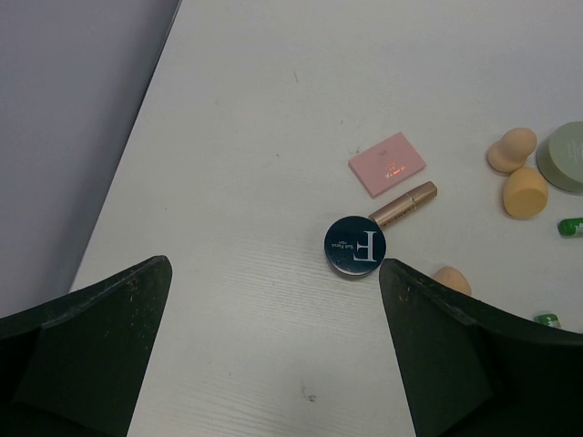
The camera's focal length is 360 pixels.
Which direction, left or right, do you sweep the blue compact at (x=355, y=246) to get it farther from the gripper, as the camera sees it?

right

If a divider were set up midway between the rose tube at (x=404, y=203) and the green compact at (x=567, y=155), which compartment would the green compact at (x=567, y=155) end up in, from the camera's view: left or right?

right

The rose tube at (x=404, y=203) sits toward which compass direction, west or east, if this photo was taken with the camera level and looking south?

west

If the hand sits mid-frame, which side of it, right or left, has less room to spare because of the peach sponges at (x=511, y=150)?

right

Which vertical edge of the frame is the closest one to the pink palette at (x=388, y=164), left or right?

right

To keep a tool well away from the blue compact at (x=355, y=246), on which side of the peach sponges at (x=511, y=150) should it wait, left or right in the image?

right

